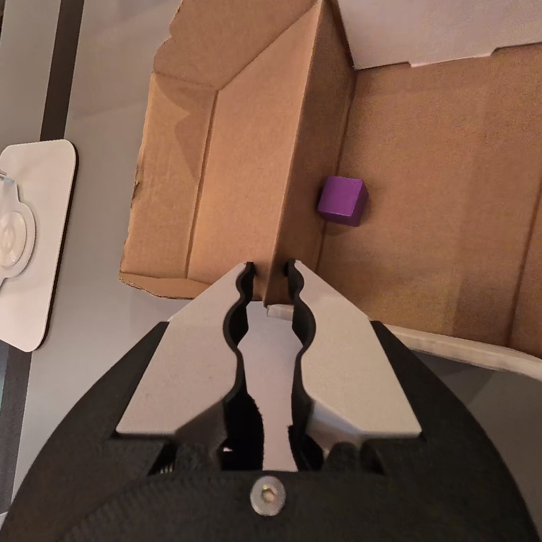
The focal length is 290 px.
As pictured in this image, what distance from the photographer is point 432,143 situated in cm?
16.0

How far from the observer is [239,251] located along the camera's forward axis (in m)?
0.17

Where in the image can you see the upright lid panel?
(465, 11)

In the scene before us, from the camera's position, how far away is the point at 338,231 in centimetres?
17.5

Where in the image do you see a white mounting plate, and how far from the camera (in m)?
(23,244), 0.315 m

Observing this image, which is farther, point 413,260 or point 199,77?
point 199,77

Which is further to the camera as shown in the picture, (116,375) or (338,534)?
(116,375)

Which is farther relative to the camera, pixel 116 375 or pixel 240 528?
pixel 116 375

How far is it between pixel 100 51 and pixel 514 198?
1.263 feet

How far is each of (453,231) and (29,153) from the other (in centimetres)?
43.1

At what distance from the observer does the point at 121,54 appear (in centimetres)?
29.8

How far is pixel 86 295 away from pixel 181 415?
10.31 inches

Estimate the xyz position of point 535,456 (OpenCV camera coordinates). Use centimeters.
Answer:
(11.9, 8.4, 12.4)

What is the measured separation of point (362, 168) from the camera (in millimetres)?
175

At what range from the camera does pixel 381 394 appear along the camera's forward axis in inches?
2.69

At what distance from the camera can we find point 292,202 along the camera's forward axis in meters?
0.15

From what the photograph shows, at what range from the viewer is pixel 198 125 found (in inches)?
8.78

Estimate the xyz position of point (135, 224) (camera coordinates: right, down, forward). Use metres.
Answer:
(-0.099, -0.033, 0.213)

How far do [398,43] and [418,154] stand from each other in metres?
0.06

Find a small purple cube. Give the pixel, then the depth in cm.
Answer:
(342, 201), 15.9 cm

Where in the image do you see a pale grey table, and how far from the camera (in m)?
(94,173), 0.293 m
